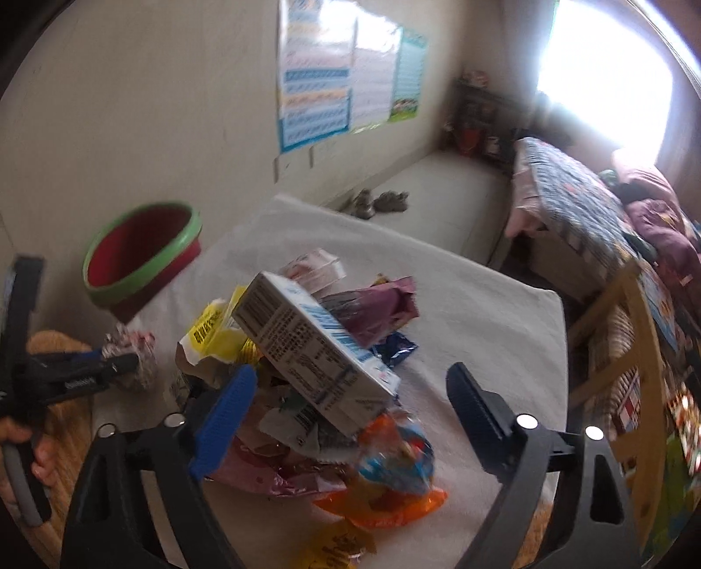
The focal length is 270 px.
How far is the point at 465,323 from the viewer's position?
30.3 centimetres

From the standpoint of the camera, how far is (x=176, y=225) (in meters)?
0.427

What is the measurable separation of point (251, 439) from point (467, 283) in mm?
319

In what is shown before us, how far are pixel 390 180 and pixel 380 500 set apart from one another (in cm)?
166.0

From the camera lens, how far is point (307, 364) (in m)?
0.145

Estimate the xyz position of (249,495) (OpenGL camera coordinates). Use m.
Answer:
(-0.085, -0.168, -0.169)

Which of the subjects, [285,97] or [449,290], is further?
[285,97]

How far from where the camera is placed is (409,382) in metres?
0.252

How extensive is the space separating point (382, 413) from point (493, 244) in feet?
4.234

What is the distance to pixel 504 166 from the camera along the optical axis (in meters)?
1.997

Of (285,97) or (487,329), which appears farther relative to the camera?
(285,97)

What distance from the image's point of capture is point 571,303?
21.26 inches

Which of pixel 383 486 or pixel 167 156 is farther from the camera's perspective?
pixel 167 156

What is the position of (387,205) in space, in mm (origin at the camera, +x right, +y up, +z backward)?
(176, 442, -1254)

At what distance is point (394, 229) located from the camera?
1184mm

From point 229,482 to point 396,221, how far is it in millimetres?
1227

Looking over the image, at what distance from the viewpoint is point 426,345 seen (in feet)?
0.921
